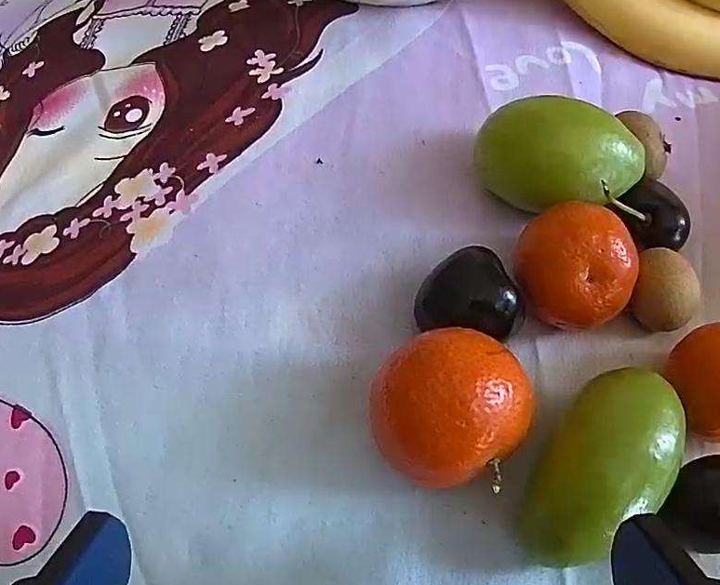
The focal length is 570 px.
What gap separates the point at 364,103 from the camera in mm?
208

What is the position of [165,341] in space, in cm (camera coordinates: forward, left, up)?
(17.0, 6.1, -1.5)

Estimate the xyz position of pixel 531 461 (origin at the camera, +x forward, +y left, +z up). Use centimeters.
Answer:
(14.8, -4.8, -4.6)

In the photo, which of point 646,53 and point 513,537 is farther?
point 646,53

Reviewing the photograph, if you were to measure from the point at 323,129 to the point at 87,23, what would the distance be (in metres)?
0.151

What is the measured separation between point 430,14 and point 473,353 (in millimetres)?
175

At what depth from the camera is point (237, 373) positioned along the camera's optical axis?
6.46 inches

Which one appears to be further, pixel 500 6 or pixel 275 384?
pixel 500 6

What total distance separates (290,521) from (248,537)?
13mm

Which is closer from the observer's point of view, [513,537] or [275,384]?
[513,537]

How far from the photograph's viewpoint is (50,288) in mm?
182

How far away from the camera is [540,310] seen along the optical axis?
158 mm

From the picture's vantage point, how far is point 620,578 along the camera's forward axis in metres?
0.098

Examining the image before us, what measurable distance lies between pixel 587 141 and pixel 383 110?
3.11 inches

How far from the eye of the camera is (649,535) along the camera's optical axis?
0.091 m

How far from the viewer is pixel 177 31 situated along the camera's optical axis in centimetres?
24.0

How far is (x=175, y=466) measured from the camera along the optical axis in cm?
15.2
